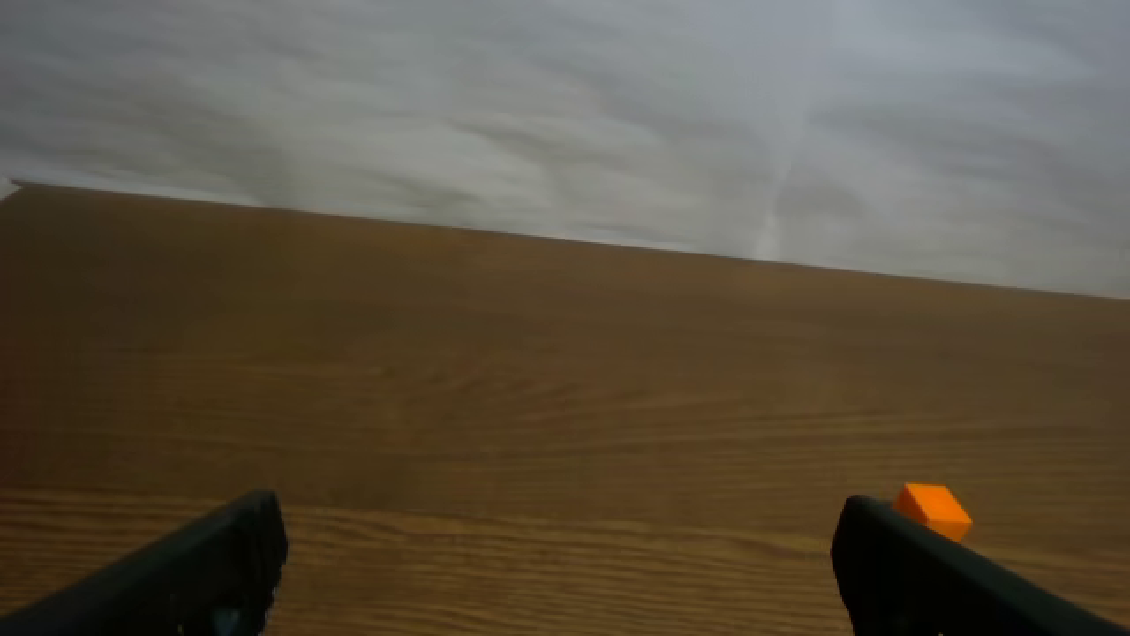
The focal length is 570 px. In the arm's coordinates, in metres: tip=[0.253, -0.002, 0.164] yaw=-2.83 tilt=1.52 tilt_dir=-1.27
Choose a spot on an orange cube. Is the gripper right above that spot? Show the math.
Orange cube: at (927, 504)
Spot straight below the gripper: below the image
Gap right in the image ≈ 0.224 m
Gap up in the image ≈ 0.177 m
Image right, in the arm's axes = (cos(yaw), sin(yaw)) = (cos(-2.83), sin(-2.83)) = (-0.952, -0.307)
Image up, in the arm's axes = (-sin(yaw), cos(yaw)) = (0.307, -0.952)
Move = gap right × image right + gap up × image up = 0.224 × (-0.952, -0.307) + 0.177 × (0.307, -0.952) = (-0.159, -0.237) m
Goal = tip + move = (0.253, -0.002) + (-0.159, -0.237) = (0.094, -0.239) m
Length of the move = √((-0.159)² + (-0.237)²) = 0.285 m
Lined up (within 0.02 m)? 0.285 ≥ 0.02, so no
